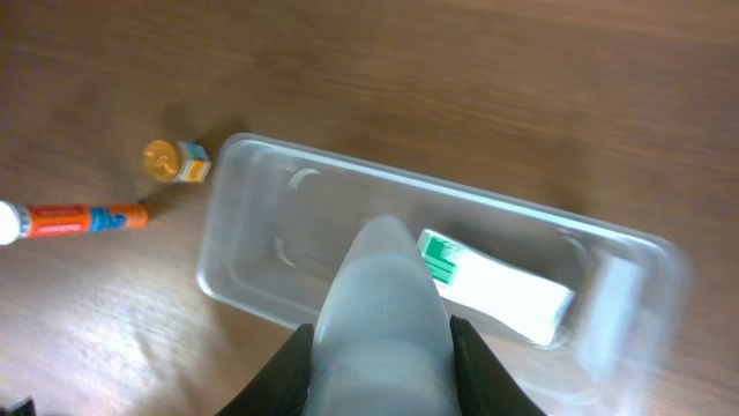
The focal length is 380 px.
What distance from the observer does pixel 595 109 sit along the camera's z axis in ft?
1.04

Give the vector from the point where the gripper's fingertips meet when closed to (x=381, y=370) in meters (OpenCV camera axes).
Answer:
(0.003, -0.002, -0.021)

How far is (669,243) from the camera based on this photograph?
0.31m

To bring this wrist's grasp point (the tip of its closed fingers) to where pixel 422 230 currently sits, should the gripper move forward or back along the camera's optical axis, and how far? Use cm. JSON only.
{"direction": "forward", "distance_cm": 25.8}

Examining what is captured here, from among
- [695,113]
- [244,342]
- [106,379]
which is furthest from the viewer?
[106,379]

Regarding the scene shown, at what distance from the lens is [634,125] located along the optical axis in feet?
1.02

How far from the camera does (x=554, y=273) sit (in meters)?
0.33

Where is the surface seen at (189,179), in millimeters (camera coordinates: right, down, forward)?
(-180, -27, 382)

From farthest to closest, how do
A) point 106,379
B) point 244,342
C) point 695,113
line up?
point 106,379 → point 244,342 → point 695,113

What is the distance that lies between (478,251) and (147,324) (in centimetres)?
37.4

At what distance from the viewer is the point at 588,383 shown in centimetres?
32.2

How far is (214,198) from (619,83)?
348 millimetres

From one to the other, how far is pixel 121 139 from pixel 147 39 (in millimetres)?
117

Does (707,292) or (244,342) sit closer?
(707,292)

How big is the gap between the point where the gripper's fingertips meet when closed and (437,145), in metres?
0.28

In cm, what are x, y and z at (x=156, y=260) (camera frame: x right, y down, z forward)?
(-23.6, 6.1, 42.0)

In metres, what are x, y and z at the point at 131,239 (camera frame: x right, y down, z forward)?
(-0.270, 0.038, 0.427)

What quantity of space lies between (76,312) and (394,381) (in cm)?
52.4

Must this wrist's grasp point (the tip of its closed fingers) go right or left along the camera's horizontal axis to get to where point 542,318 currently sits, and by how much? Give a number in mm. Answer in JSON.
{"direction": "right", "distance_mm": 140}

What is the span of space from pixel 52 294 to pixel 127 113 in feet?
0.79

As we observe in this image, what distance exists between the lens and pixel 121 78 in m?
0.43

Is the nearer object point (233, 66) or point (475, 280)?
point (475, 280)

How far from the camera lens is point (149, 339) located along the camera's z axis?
424 millimetres

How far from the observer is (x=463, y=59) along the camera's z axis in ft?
1.12

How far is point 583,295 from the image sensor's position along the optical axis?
32.2cm

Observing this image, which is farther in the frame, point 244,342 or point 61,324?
point 61,324

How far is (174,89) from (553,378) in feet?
1.57
